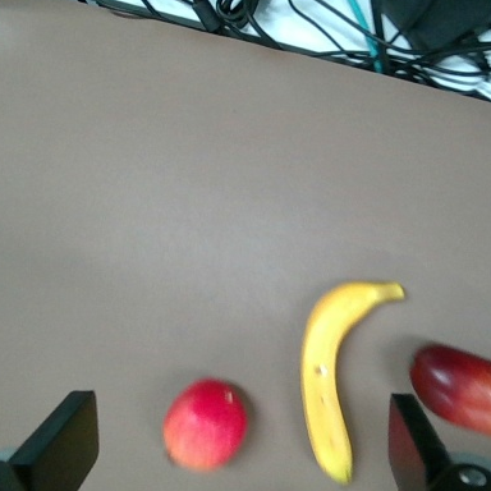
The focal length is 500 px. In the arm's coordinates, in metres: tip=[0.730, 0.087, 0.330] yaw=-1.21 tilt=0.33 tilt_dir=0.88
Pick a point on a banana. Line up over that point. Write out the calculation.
Banana: pixel (330, 375)
Where the gripper would land: (319, 362)
Offset right in the picture ≈ 0.009 m
Offset up in the picture ≈ -0.012 m
Picture right, in the arm's axes = (cos(yaw), sin(yaw)) = (cos(-1.21), sin(-1.21)) = (0.353, -0.936)
Picture up, in the arm's axes = (-sin(yaw), cos(yaw)) = (0.936, 0.353)
Move = offset right × picture right + offset up × picture up = 0.009 × (0.353, -0.936) + (-0.012) × (0.936, 0.353) = (-0.008, -0.013) m
Target = tip + move = (0.730, 0.087) + (-0.008, -0.013) = (0.722, 0.074) m
Distance to move = √((-0.008)² + (-0.013)²) = 0.015 m
Lined up already (within 0.02 m)? 0.015 < 0.02, so yes
